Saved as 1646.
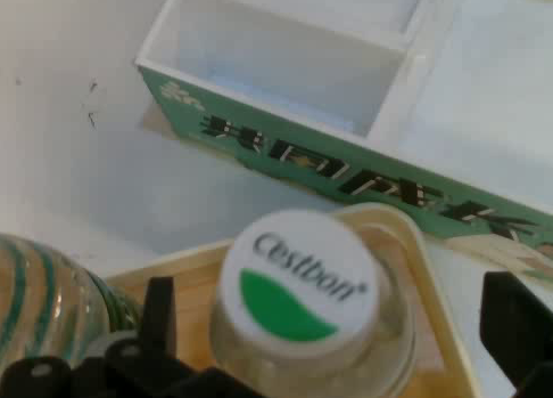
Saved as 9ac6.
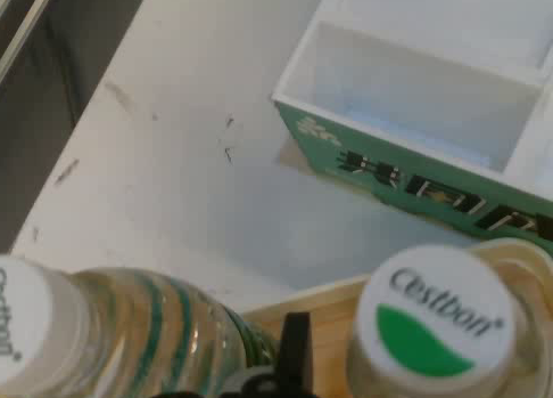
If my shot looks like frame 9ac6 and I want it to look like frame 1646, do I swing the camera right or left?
right

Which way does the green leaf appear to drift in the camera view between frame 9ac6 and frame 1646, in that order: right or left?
left

